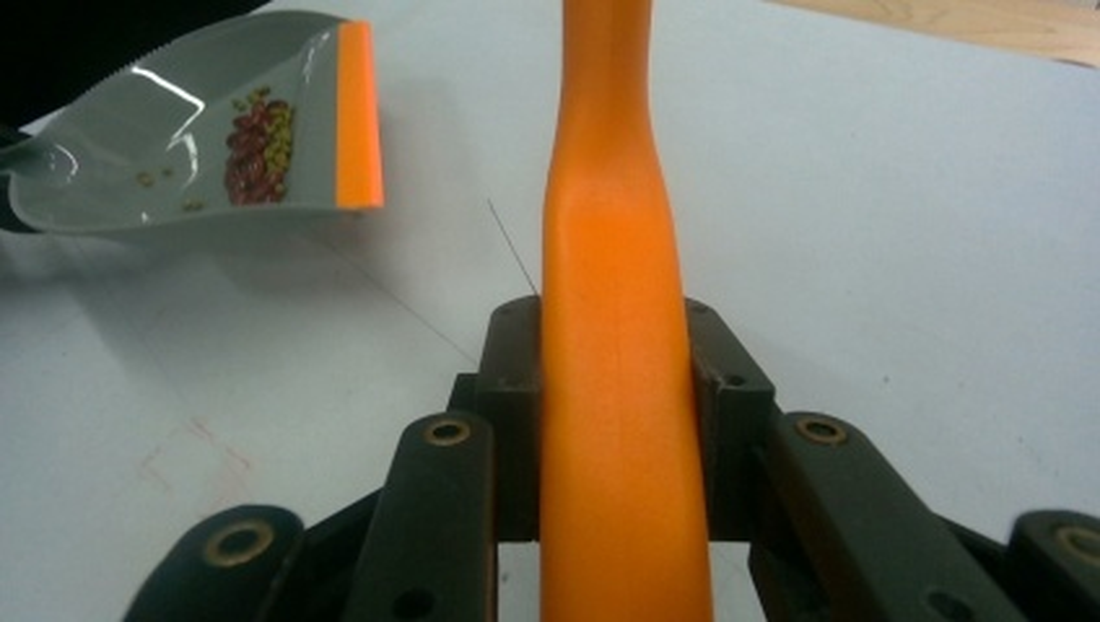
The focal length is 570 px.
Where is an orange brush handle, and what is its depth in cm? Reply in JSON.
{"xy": [623, 511], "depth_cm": 7.3}
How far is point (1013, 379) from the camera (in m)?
0.18
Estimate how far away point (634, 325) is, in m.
0.09
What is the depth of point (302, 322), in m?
0.25
